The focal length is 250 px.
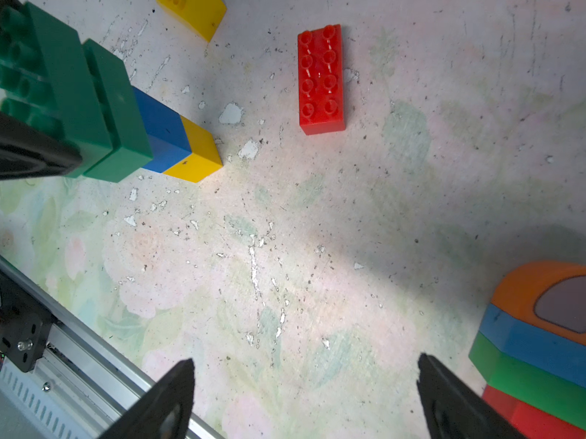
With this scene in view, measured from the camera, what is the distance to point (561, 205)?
14.9 centimetres

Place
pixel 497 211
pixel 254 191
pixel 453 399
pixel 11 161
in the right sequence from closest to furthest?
pixel 453 399, pixel 11 161, pixel 497 211, pixel 254 191

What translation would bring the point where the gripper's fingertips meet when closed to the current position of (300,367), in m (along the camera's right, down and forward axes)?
(0.003, 0.058, 0.103)

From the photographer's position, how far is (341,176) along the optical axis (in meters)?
0.191

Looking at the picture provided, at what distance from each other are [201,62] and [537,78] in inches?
10.08

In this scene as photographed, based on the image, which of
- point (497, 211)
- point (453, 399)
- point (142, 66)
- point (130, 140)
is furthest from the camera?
point (142, 66)

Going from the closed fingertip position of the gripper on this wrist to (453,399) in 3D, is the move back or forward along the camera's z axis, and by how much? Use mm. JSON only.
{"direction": "back", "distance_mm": 25}

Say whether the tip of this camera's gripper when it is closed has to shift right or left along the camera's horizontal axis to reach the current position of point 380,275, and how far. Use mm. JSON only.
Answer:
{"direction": "right", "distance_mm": 61}

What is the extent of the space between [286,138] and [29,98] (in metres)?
0.144

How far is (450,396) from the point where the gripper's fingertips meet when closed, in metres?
0.049

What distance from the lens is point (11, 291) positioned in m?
0.291

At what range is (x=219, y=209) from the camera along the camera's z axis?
223 mm

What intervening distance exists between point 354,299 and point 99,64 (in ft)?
0.664

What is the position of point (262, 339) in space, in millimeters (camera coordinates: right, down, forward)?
(-25, 95, 207)

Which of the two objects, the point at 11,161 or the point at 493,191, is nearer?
the point at 11,161

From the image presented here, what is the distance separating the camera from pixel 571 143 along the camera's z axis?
149 mm

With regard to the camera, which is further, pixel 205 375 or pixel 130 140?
pixel 205 375

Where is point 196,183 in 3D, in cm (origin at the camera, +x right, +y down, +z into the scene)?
(-8.8, -3.1, 23.1)

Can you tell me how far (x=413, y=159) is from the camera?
17.6 centimetres

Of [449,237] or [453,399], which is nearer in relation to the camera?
[453,399]

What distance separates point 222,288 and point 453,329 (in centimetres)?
18.1

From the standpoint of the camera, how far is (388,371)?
176mm

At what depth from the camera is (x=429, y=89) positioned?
17.4 cm

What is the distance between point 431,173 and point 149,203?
0.250 m

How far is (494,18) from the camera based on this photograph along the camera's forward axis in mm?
164

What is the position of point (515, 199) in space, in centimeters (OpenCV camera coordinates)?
(14.4, -1.2, 15.7)

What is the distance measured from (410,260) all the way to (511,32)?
0.153m
